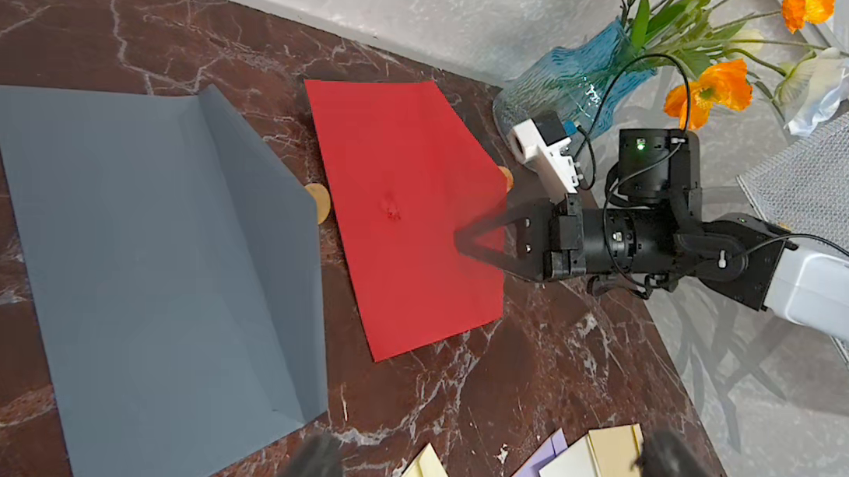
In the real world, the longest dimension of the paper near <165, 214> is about 22 cm.
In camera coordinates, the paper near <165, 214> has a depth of 32 cm.
